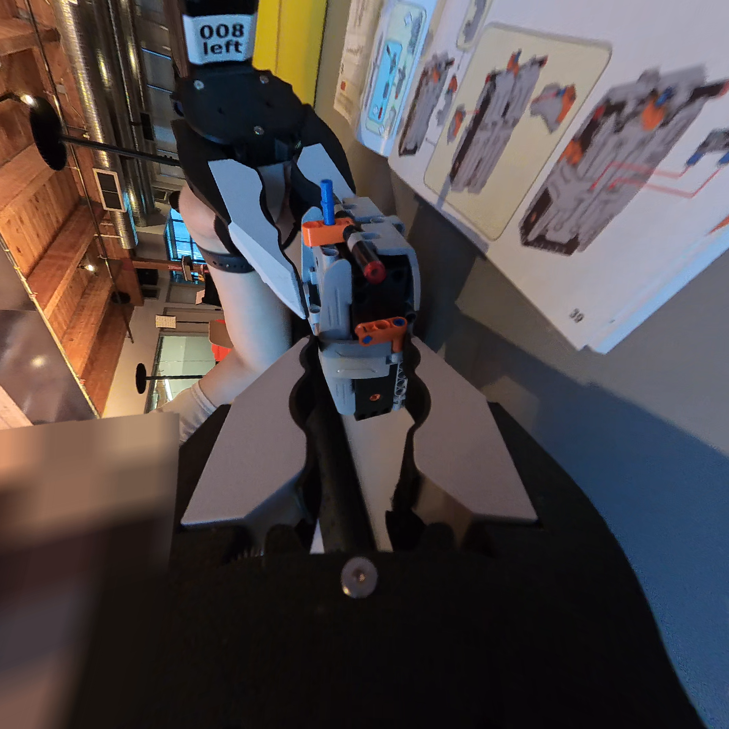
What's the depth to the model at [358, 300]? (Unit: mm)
127

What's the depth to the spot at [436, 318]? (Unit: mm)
168

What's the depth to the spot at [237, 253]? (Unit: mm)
222

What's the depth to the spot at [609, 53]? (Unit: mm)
88

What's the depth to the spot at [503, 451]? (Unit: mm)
77

